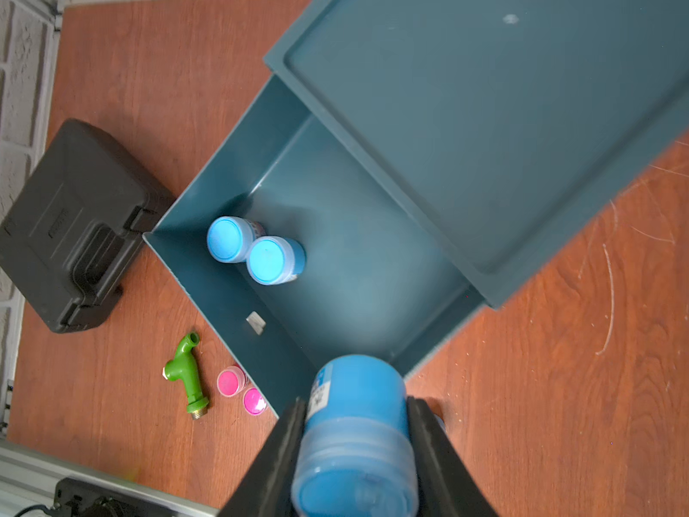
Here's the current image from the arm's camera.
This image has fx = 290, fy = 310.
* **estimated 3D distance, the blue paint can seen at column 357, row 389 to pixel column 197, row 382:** 41 cm
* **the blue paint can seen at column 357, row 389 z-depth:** 8 cm
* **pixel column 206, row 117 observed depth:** 43 cm
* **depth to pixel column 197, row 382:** 41 cm
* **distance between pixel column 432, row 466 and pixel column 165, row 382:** 48 cm
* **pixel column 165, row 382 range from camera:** 44 cm
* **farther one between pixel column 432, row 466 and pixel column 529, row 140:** pixel column 529, row 140
